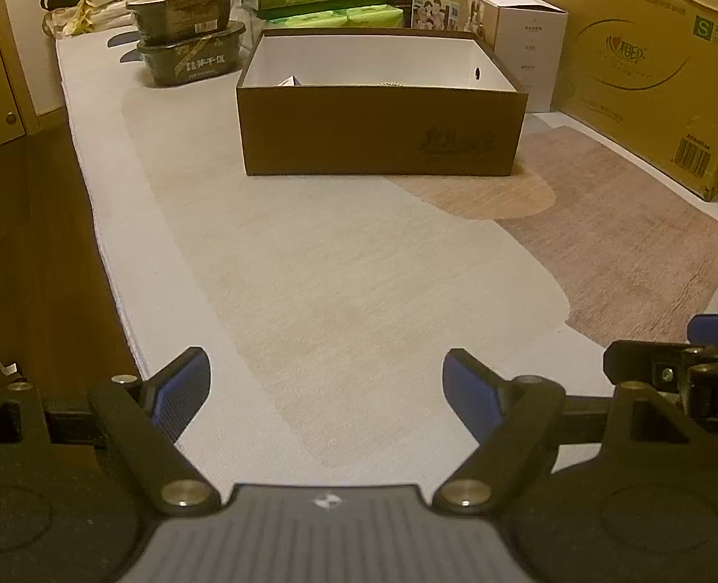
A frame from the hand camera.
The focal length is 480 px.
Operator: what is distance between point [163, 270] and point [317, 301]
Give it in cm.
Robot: 16.1 centimeters
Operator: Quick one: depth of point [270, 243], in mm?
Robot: 486 millimeters
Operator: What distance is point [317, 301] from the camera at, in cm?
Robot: 43.4 centimeters
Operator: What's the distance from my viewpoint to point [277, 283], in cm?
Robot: 44.8 centimeters
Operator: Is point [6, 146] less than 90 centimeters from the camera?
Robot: no
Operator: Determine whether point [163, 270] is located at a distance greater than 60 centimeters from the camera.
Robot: no
